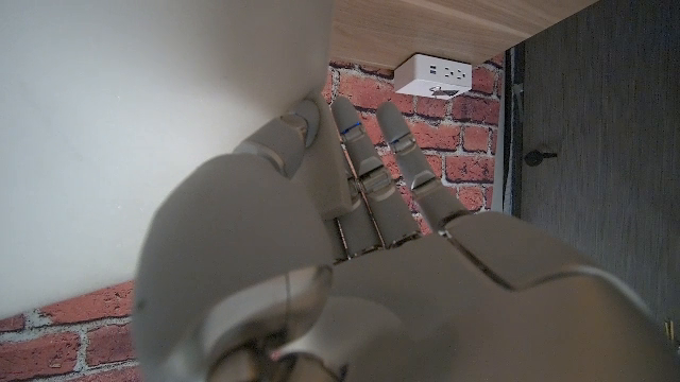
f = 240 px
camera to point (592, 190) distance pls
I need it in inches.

45 inches.

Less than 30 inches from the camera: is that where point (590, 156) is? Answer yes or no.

No.

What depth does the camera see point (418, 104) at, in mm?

540 millimetres.

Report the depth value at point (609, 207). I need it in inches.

42 inches.

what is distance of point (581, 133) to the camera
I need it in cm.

117 centimetres.

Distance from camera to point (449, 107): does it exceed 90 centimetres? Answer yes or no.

No.

